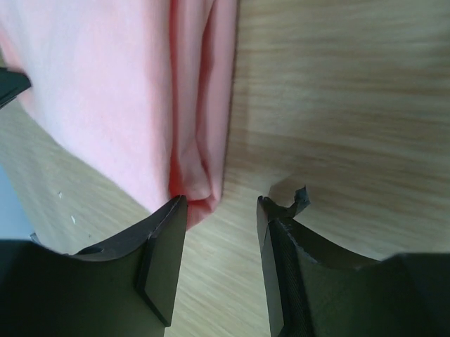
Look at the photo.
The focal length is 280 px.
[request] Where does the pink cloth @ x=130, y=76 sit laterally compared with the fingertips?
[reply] 0.048 m left.
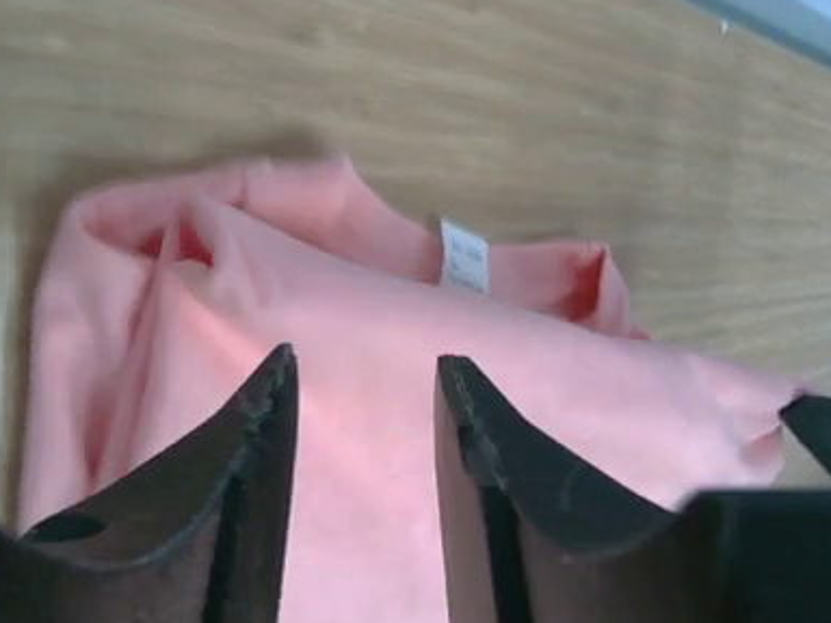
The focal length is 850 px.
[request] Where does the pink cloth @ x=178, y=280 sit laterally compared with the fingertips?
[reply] 0.045 m left.
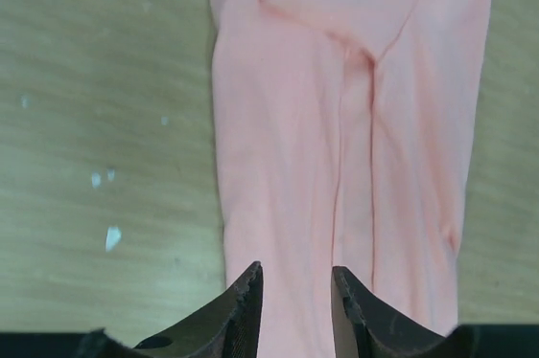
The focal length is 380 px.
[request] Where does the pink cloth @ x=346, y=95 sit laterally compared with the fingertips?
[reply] 0.036 m right.
